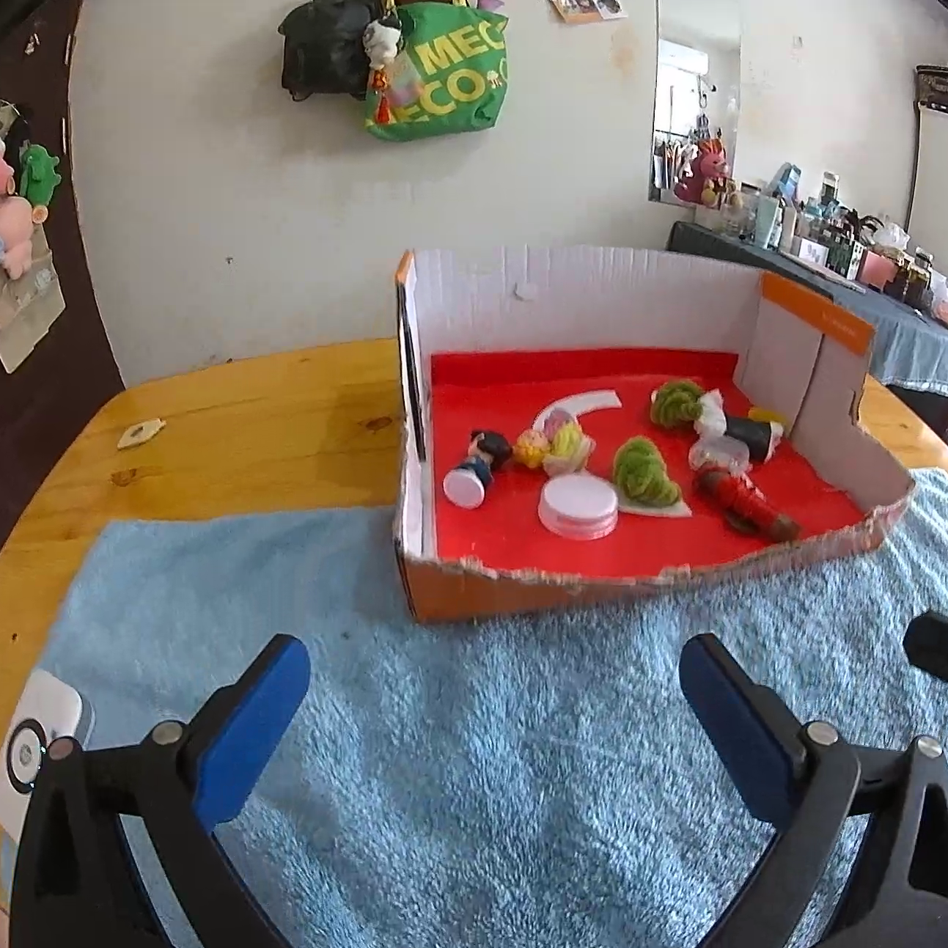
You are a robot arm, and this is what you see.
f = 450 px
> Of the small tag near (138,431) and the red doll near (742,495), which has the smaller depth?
red doll
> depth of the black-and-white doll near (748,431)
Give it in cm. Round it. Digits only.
26
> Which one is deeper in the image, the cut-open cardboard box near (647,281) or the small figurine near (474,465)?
cut-open cardboard box
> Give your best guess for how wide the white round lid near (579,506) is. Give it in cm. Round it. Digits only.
4
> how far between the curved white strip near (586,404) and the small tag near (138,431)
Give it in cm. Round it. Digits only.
40
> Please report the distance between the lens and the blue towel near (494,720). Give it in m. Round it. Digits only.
0.15
